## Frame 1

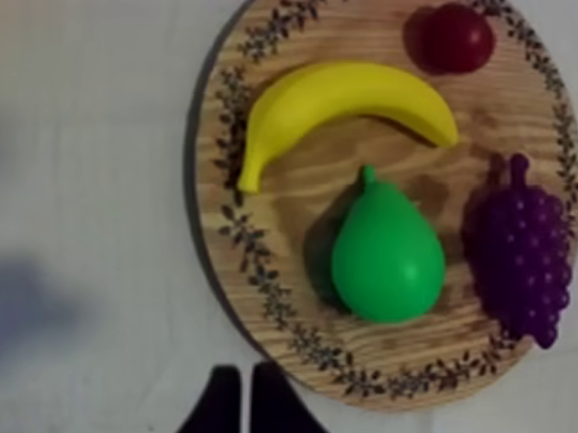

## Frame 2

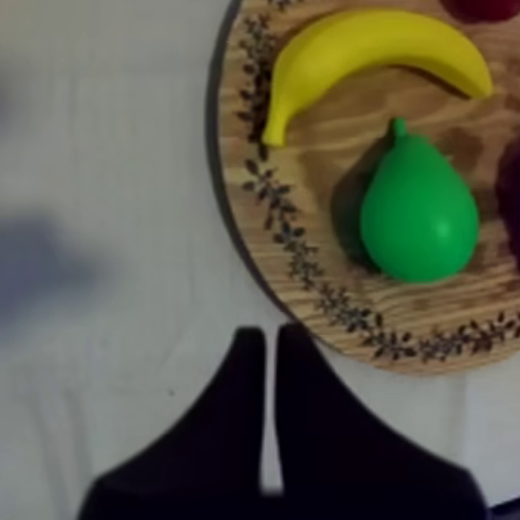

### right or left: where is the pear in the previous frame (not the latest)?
Right.

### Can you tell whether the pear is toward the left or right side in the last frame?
Right.

